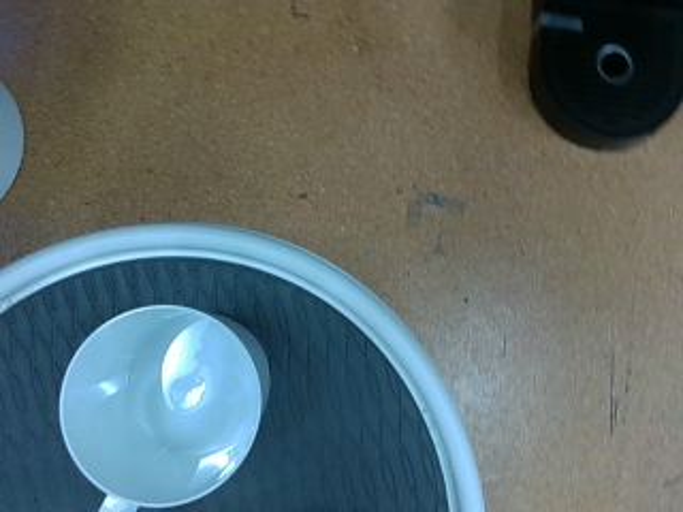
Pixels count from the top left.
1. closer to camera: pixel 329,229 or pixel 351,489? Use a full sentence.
In this photo, of pixel 329,229 and pixel 351,489, the one closer to the camera is pixel 351,489.
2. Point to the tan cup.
This photo doesn't show any tan cup.
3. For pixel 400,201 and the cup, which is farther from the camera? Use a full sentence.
From the camera's viewpoint, the farther of pixel 400,201 and the cup is pixel 400,201.
